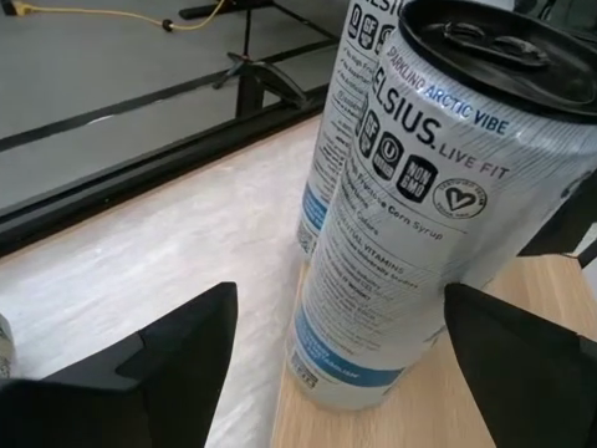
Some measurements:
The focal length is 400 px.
Looking at the image, the can @ x=501, y=103 is positioned relative to the canned beverage @ x=377, y=24 in this vertical direction: down.
In the frame, the can @ x=501, y=103 relative to the canned beverage @ x=377, y=24 is on the right.
Pushing the can @ x=501, y=103 to the canned beverage @ x=377, y=24 moves it, in depth from the camera, farther
